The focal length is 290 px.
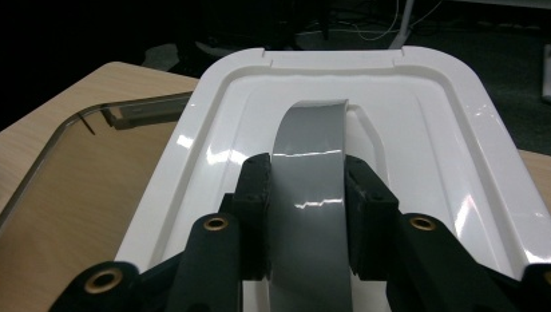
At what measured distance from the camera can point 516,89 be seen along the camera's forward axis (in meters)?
1.393

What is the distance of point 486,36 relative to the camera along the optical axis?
1.743 m

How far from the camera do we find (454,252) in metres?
0.060

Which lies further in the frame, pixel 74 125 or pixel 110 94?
pixel 110 94

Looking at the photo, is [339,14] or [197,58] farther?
[339,14]

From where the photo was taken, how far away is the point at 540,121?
4.067 feet

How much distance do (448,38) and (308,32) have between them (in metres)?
0.870

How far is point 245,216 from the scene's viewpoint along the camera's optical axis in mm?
75

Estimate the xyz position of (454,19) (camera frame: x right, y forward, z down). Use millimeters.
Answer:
(1172, 1896, -895)

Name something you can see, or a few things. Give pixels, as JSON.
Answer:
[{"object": "arched grey handle", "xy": [308, 178]}]

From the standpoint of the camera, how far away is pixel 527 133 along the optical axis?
1.201 m

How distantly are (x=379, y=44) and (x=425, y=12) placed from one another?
39.4 cm

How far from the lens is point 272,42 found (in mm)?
1753

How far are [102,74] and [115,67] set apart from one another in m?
0.029

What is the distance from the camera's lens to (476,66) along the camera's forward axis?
1.550 metres

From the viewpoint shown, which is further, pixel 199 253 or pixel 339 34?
pixel 339 34

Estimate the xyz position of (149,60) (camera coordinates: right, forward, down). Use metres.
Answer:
(-0.750, 1.723, -0.564)

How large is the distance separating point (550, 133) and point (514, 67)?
1.669ft
